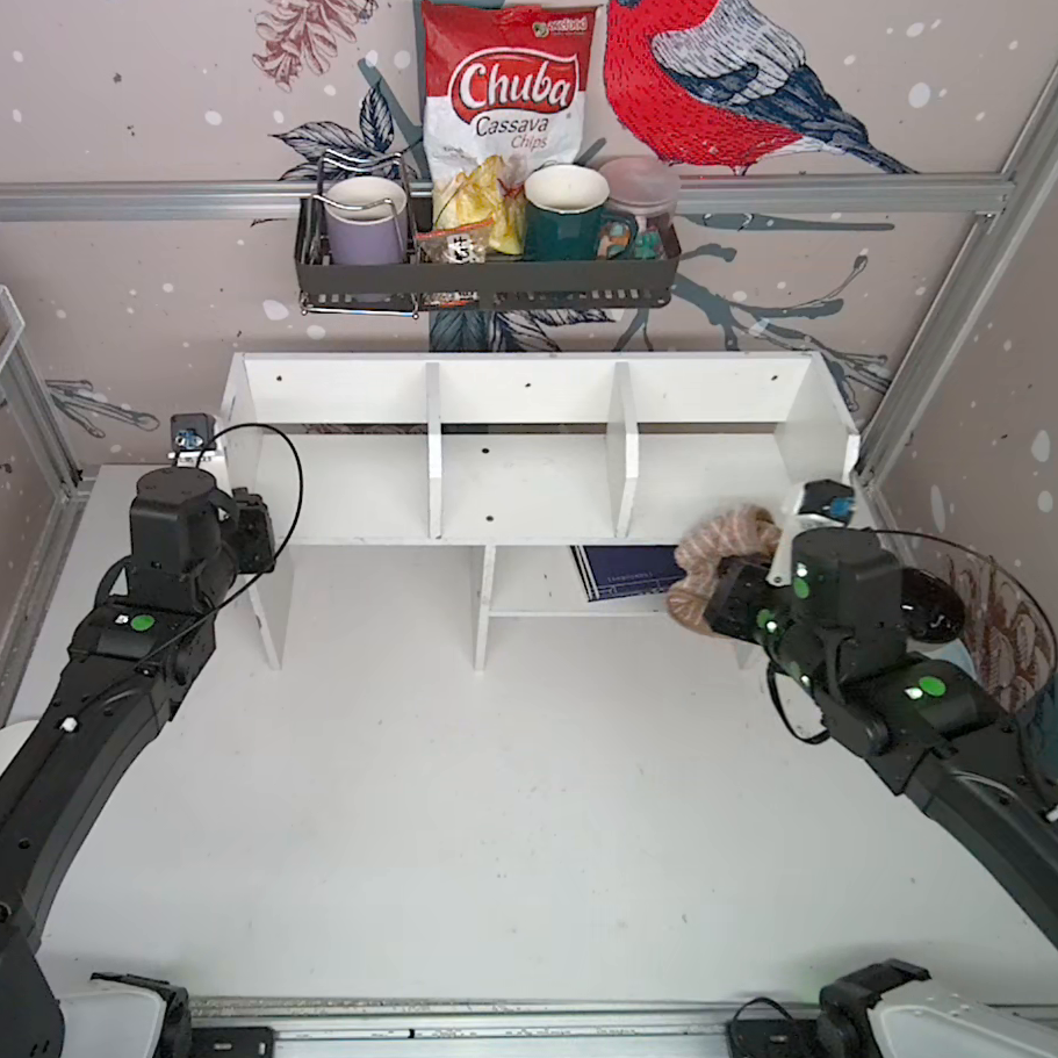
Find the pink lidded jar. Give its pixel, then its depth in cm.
(645, 191), 85.7 cm
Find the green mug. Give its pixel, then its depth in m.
(567, 215), 0.811 m
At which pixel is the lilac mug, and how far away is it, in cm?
(366, 215), 81.6 cm
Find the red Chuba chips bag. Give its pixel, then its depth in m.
(517, 93), 0.805 m
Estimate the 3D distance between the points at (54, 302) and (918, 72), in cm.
101.7
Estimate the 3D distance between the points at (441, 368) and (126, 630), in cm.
41.0
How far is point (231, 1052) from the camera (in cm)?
75.0
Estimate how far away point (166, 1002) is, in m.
0.65
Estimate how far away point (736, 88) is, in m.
0.90
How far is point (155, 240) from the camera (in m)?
1.03
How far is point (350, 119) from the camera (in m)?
0.92
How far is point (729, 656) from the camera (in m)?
1.03
